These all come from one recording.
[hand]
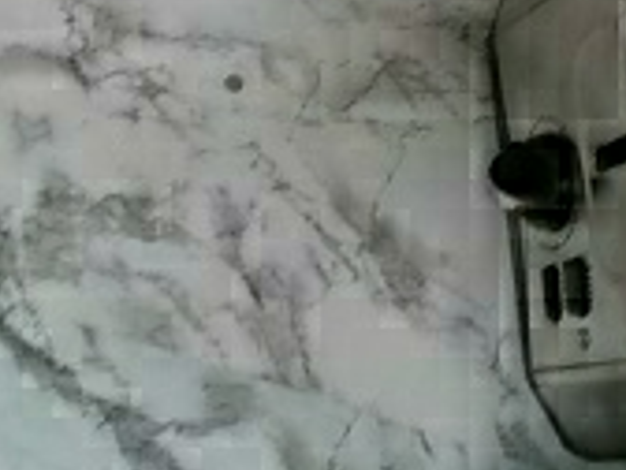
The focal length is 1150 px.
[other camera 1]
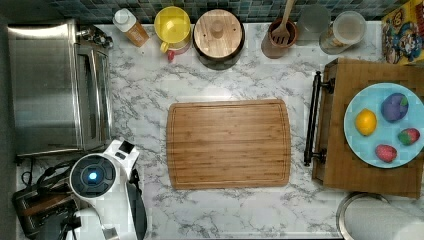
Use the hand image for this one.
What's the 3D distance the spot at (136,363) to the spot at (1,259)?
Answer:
Approximately 5.0 centimetres
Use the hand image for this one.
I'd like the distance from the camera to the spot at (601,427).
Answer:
Approximately 32.8 centimetres
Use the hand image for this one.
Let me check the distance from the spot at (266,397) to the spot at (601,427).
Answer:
Approximately 10.0 centimetres
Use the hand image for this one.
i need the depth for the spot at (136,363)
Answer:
Approximately 35.0 centimetres
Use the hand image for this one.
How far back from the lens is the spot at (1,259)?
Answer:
Approximately 34.5 centimetres
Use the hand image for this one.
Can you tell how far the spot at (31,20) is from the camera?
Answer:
Approximately 35.7 centimetres
